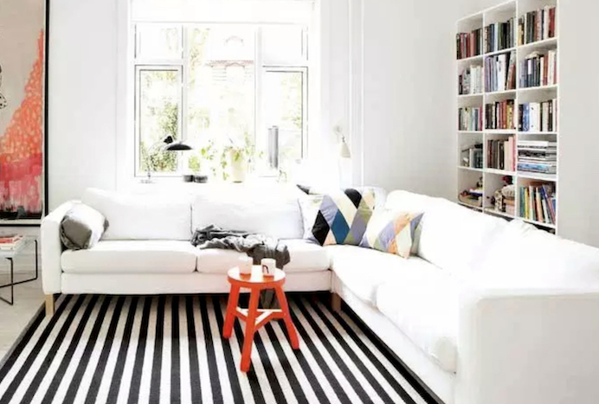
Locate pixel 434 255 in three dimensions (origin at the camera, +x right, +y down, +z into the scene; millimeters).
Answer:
(818, 326, 4752)

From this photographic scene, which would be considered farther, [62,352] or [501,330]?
[62,352]

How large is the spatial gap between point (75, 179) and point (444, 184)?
305 centimetres

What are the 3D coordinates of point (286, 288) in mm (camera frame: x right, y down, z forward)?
(-88, 570, 5149)

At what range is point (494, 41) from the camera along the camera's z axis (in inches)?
227

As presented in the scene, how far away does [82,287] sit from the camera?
16.5 feet

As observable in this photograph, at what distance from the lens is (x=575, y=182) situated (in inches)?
193

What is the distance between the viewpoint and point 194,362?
13.0 feet

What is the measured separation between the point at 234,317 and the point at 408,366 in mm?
1217

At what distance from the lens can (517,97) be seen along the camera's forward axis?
17.8 feet

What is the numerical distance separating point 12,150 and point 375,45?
3056 millimetres

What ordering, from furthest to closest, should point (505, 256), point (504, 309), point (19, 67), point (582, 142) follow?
1. point (19, 67)
2. point (582, 142)
3. point (505, 256)
4. point (504, 309)

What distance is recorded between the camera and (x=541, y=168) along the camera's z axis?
5079 millimetres

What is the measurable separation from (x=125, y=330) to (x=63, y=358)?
620 mm

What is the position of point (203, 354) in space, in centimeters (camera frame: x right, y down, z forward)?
(-50, 80, 413)

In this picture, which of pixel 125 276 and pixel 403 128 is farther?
pixel 403 128

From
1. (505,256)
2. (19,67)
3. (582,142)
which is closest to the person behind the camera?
(505,256)

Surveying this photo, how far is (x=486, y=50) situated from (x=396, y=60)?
0.85m

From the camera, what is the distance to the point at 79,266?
500 cm

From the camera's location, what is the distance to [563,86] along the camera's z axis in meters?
4.85

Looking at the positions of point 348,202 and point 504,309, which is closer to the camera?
point 504,309

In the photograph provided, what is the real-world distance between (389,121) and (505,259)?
9.90 feet

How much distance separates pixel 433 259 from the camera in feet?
15.6
